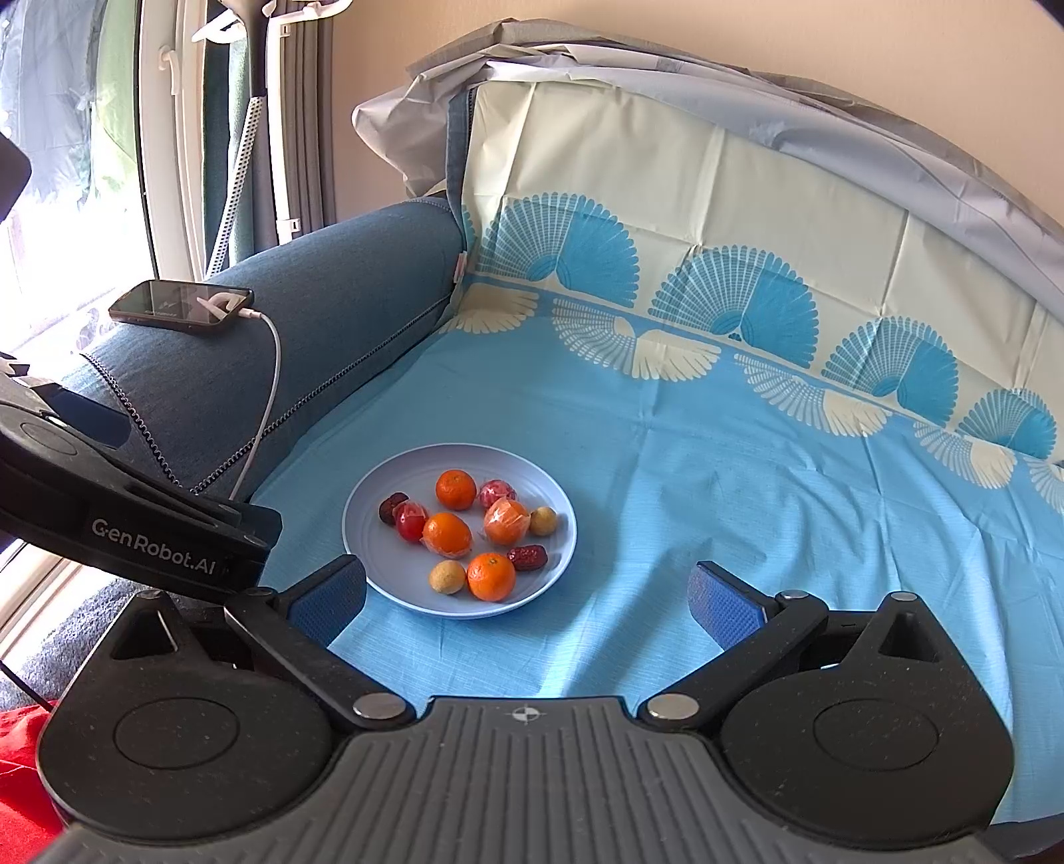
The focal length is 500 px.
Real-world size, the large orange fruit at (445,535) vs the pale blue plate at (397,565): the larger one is the pale blue plate.
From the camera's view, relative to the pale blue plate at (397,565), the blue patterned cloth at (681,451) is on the right.
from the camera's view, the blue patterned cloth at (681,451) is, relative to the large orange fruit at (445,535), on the right.
